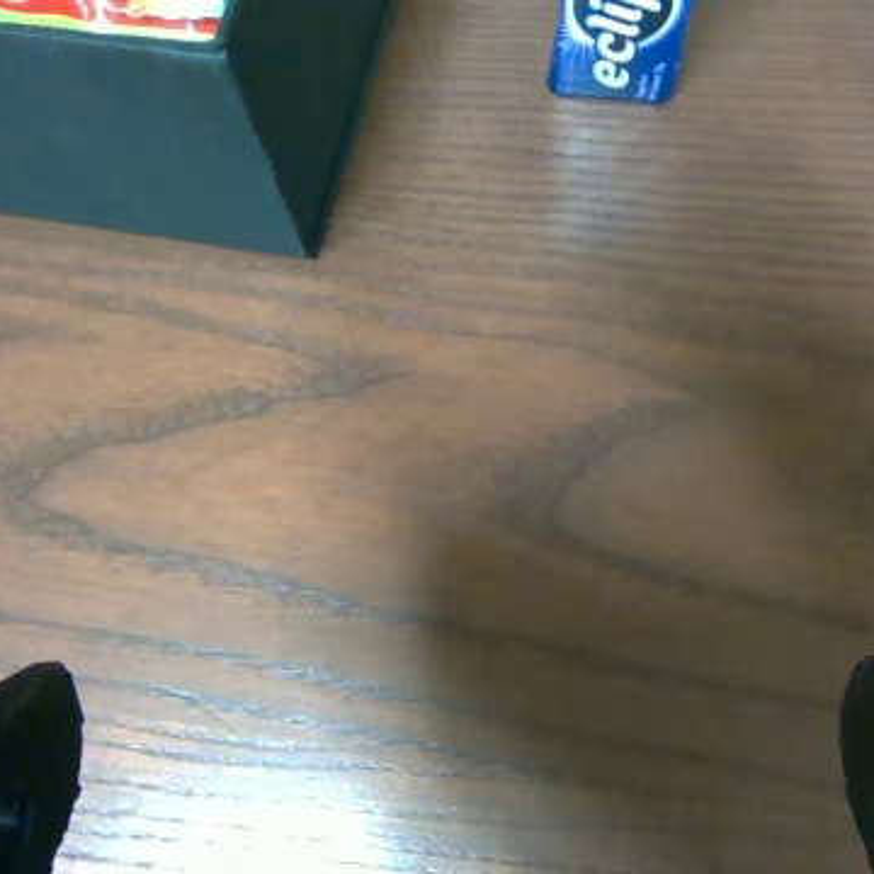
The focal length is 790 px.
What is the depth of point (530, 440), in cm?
20.7
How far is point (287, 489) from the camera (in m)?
0.21
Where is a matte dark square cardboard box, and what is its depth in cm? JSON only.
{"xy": [161, 137], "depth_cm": 18.8}
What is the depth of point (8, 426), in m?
0.22
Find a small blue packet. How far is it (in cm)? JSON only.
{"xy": [610, 71], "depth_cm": 23.2}
